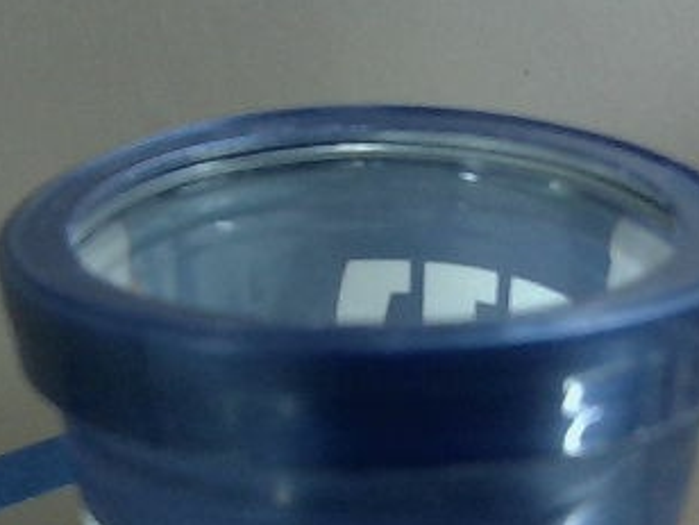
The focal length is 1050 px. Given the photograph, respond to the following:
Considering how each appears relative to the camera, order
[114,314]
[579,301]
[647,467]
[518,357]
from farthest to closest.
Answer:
1. [647,467]
2. [579,301]
3. [518,357]
4. [114,314]

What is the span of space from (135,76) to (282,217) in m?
0.062

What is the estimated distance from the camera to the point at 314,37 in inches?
8.85

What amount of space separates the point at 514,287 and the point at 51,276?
7.6 cm

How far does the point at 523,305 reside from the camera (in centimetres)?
18.1

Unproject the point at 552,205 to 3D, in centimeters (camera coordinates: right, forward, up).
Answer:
(3.4, 18.2, 0.9)

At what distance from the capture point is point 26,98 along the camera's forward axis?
8.02 inches

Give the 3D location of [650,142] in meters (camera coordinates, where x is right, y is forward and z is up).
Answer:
(0.069, 0.250, 0.027)

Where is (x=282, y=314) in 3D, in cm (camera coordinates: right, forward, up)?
(-1.1, 17.0, -0.8)

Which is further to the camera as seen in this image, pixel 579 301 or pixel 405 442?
pixel 579 301

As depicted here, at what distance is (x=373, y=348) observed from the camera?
12.1 cm

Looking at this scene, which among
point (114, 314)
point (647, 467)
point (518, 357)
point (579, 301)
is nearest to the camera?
point (114, 314)

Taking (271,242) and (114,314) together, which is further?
(271,242)

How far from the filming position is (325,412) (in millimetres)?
112

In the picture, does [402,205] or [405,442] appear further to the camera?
[402,205]

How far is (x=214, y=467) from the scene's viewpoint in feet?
0.347

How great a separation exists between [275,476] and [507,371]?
0.185 ft

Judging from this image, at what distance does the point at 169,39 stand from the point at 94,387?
116 mm

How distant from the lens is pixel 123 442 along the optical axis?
4.41 inches

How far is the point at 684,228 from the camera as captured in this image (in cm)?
22.1

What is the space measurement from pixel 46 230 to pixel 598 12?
0.468 feet

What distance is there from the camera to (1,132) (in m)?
0.202
